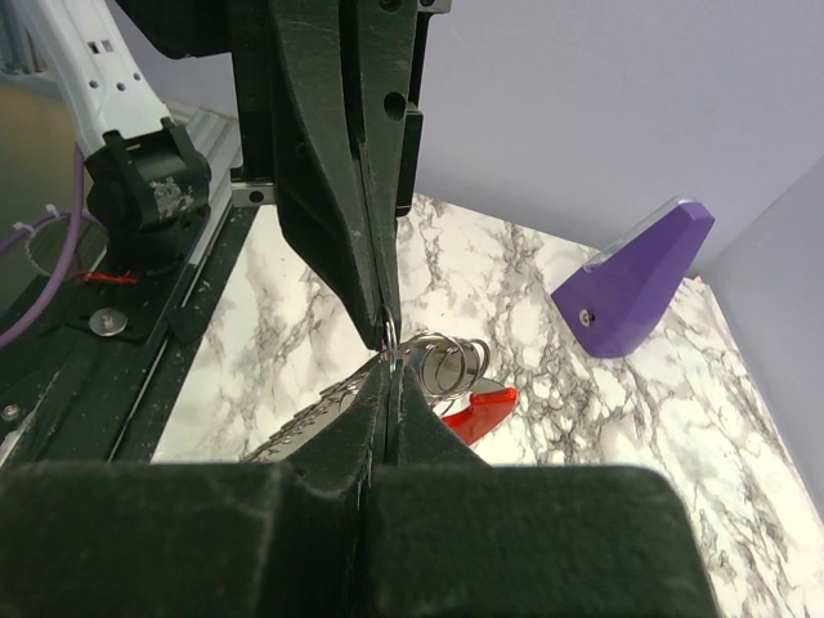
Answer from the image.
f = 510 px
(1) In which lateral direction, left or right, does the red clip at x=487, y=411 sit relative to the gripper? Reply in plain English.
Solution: Compared with the jaws, the red clip at x=487, y=411 is off to the right.
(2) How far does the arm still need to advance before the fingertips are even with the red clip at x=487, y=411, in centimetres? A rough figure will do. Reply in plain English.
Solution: To be level with the red clip at x=487, y=411, the gripper must still advance 2 cm.
